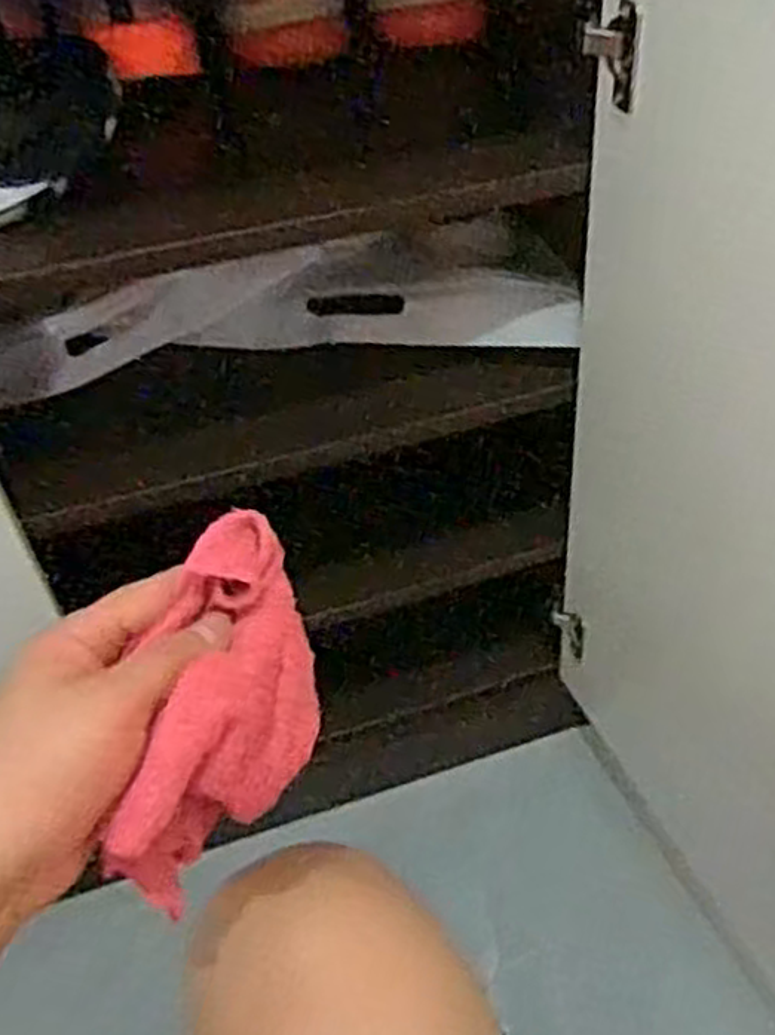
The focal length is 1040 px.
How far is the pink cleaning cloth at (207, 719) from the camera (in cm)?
38.9
